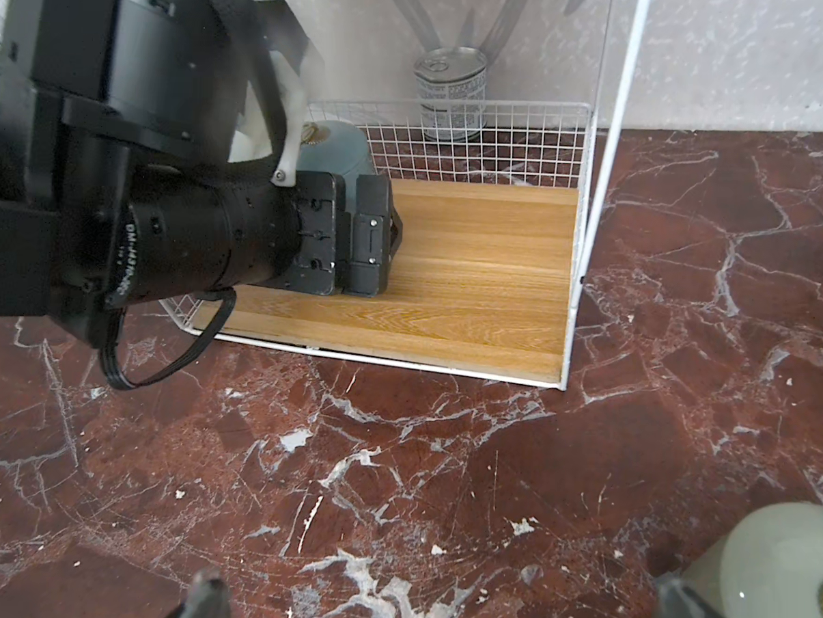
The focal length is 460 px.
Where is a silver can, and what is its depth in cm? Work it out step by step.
Location: (447, 70)
Edge pixels: (419, 93), (485, 93)
Size in the image = 485 − 419 = 66 px
Physical size ≈ 6.6 cm
Depth = focal length × physical size ÷ size in the image = 460 × 6.6 ÷ 66 = 46.0 cm
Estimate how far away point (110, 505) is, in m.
0.30
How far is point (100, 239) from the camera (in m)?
0.17
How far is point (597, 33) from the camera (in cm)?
45.8
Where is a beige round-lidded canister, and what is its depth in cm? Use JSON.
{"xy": [806, 580], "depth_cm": 15.9}
